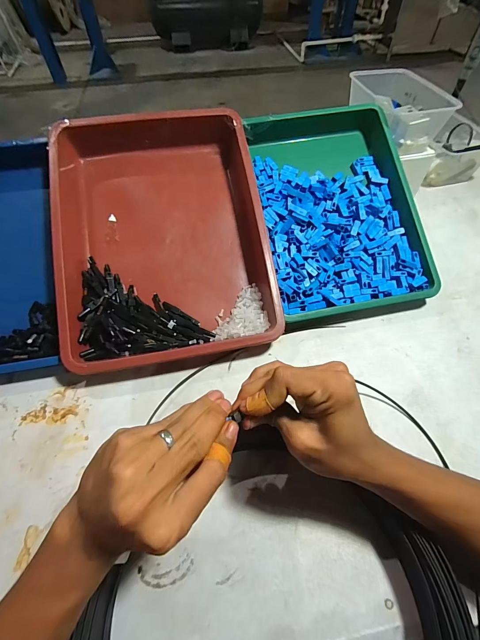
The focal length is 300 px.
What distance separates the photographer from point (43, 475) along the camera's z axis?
31.0cm

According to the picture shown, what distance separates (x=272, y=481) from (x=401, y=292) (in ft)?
0.978

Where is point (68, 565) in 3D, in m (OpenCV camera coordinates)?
(-0.110, 0.157, 0.190)

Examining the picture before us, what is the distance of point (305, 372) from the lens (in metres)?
0.215

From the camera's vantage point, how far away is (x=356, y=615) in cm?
24.6

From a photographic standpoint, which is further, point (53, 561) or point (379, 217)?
point (379, 217)

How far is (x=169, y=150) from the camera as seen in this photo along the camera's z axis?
18.36 inches

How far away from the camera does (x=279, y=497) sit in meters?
0.298

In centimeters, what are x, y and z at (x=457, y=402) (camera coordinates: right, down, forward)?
(25.6, 9.7, 34.9)

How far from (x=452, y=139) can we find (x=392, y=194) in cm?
31.6

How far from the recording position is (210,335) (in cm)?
39.8

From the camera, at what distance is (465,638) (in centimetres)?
20.7

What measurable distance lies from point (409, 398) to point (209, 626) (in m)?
0.300

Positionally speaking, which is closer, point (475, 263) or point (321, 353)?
point (321, 353)

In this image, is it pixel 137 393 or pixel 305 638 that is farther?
pixel 137 393

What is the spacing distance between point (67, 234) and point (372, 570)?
511mm

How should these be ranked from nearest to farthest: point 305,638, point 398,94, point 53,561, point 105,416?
point 53,561, point 305,638, point 105,416, point 398,94

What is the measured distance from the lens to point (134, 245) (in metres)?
0.429

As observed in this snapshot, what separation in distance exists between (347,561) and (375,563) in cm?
2.4

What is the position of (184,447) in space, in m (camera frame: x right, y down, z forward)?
(-0.037, 0.084, 0.195)

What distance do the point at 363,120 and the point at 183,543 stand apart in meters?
0.616

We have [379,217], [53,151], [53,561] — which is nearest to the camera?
[53,561]

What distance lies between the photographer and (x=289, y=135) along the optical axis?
0.465 meters
